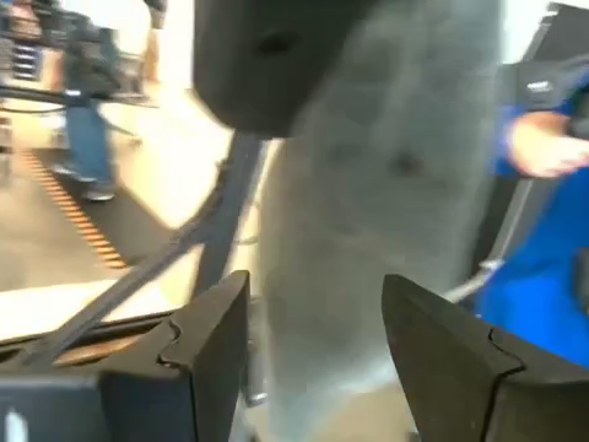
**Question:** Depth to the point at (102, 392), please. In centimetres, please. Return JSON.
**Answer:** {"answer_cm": 3.3}

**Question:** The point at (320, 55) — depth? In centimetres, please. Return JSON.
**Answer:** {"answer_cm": 8.5}

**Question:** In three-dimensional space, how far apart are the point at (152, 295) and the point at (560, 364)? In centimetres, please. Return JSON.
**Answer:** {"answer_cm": 67.3}

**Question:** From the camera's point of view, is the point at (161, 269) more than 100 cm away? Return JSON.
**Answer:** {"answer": false}

